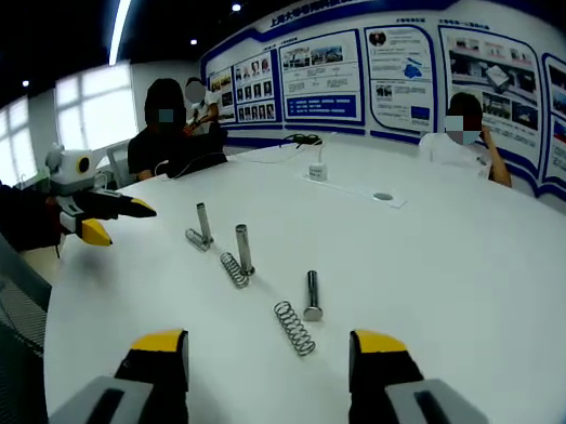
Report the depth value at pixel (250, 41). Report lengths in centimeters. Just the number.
277.4
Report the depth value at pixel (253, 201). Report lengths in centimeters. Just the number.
43.5
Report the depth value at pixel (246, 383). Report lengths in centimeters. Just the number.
12.6
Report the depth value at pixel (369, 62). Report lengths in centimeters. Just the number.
175.8
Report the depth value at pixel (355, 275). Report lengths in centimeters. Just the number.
23.1
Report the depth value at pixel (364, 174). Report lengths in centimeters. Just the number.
58.5
